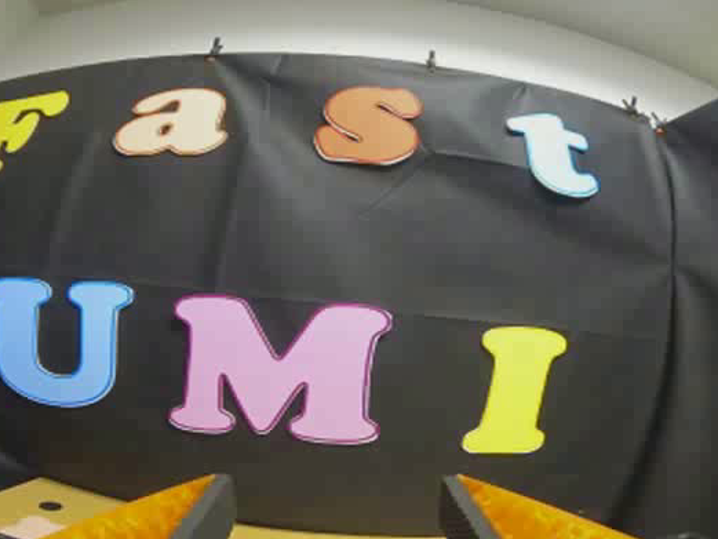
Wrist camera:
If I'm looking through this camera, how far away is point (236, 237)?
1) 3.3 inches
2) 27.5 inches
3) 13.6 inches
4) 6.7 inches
2)

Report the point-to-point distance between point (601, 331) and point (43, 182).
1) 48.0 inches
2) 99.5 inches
1)

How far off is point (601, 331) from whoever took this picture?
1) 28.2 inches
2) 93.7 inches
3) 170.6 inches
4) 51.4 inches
1)

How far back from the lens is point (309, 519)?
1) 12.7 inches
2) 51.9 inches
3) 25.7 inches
3)

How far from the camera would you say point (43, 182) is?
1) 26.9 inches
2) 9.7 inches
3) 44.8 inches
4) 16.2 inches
1)

